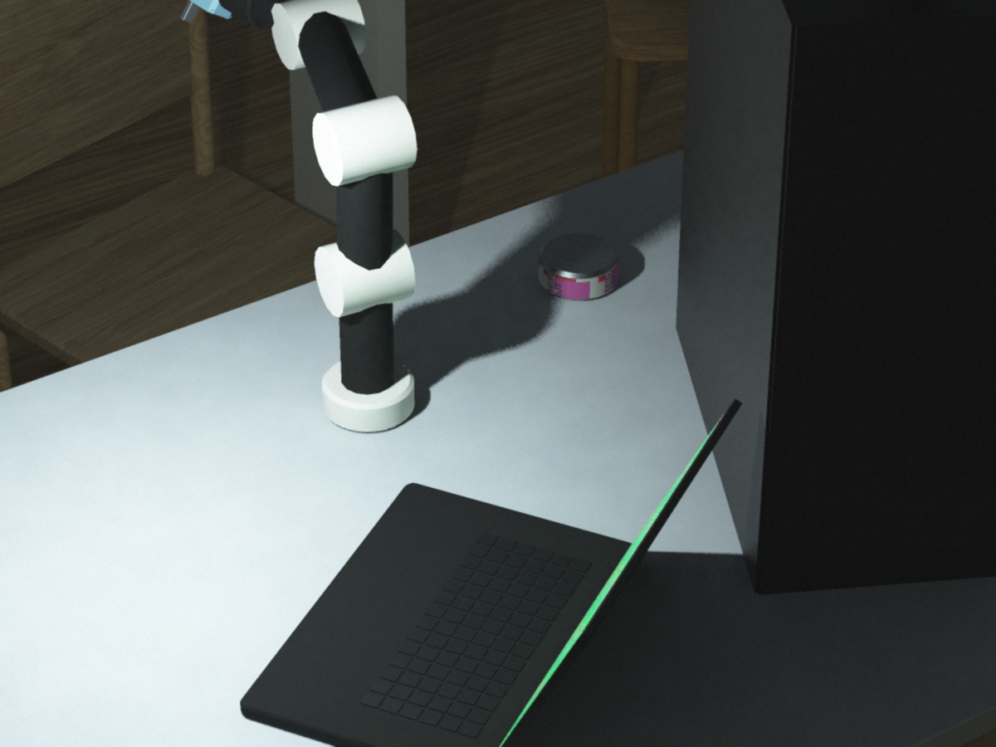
**Depth check: which is nearer the camera, pixel column 944, row 180 or pixel column 427, row 276?**
Pixel column 944, row 180 sits closer.

**Is the camera more than 1 meter away from pixel column 389, row 485?**
yes

**Does the laptop at column 451, row 622 lie beyond 5 meters of the camera?**
no

**Need the farther of pixel column 396, row 212 and pixel column 506, row 528 from the camera.**
Pixel column 396, row 212 is deeper.

**Is pixel column 905, row 366 less than 5 meters away from where the picture was taken?**
yes

**Using depth, how far is the laptop at column 451, row 622 from pixel column 389, row 485?**
roughly 0.23 meters

